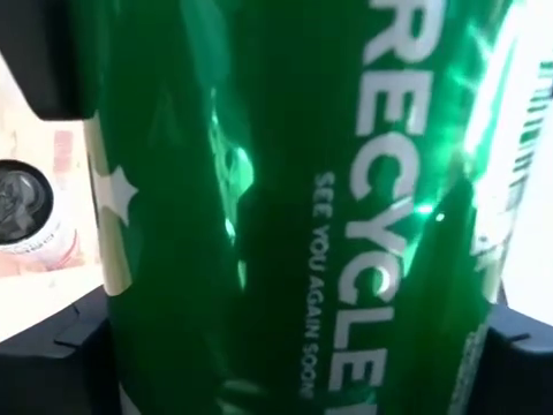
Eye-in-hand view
Question: How far above or below the gripper's pointing line is the green can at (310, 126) in the wrist camera image, in meters?
Answer: up by 0.049

Question: I want to know how far the green can is from the camera. In meters, please. Leave out the unit.
Answer: 0.047

